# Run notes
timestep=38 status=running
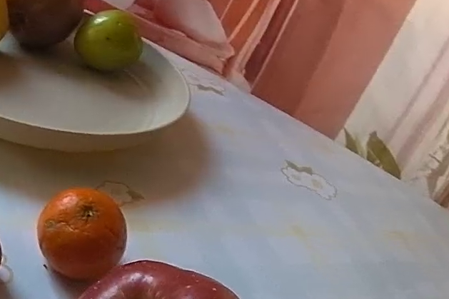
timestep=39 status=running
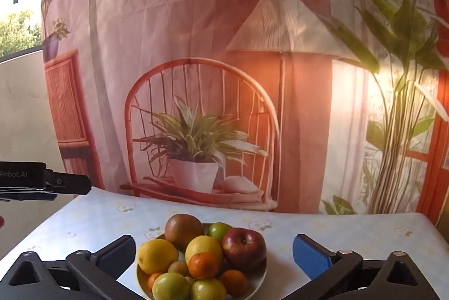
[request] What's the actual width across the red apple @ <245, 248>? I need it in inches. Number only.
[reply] 2.5
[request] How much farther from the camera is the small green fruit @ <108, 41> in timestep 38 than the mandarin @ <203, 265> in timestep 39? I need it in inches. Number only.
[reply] 2.5
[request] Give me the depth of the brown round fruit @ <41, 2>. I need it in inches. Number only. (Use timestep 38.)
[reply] 13.8
